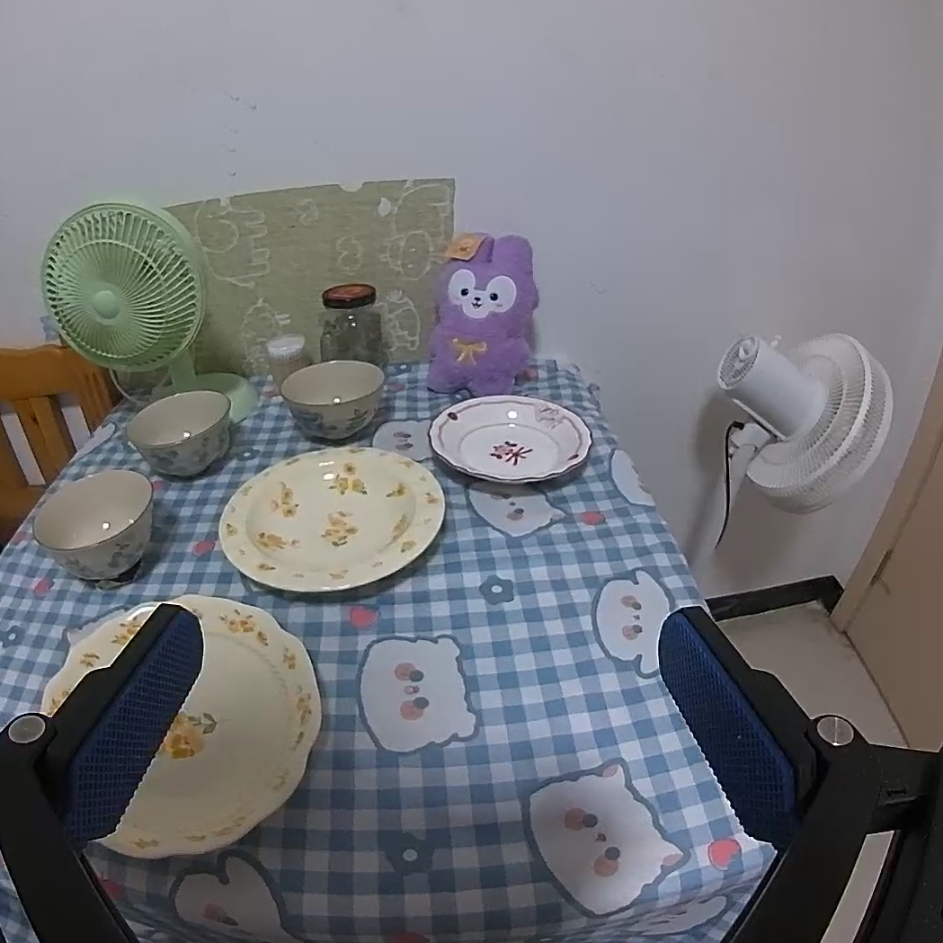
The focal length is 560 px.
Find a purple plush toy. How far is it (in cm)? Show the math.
Location: (486, 299)
Edge pixels: (437, 308), (529, 320)
Apparent span = √((529 - 437)² + (320 - 308)²) = 93 px
Physical span ≈ 12.0 cm
Distance = focal length · physical span / apparent span = 560 · 12.0 / 93 = 72.3 cm
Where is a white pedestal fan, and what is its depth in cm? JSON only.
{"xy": [821, 401], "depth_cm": 65.2}
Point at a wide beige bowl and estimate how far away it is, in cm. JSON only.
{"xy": [97, 519], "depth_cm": 47.0}
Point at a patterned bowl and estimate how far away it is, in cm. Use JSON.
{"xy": [182, 417], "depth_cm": 61.9}
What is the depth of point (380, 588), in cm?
44.9
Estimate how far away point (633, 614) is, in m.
0.410
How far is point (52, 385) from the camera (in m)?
0.765
